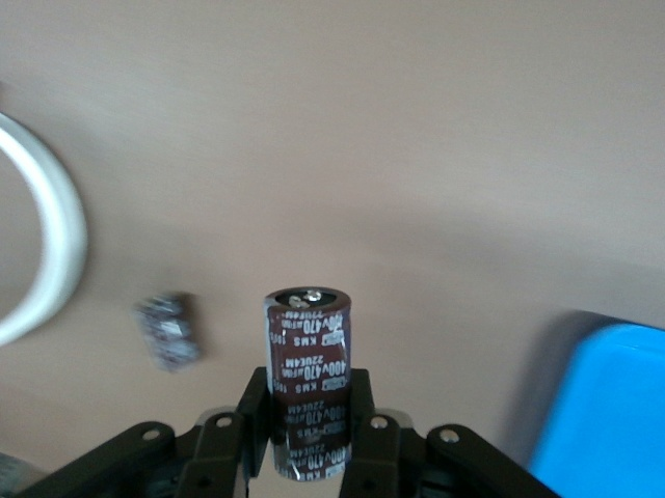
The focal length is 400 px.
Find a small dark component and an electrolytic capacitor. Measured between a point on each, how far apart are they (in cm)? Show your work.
Small dark component: at (167, 330), depth ≈ 26.7 cm
Electrolytic capacitor: at (308, 380), depth ≈ 13.2 cm
Difference across the image ≈ 10.3 cm
Depth difference = 26.7 − 13.2 = 13.5 cm
Straight-line distance = √(difference across the image² + depth difference²) = √(10.3² + 13.5²) = 17.0 cm
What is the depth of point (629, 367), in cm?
32.6
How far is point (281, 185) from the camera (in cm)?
27.8
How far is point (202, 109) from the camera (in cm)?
26.4
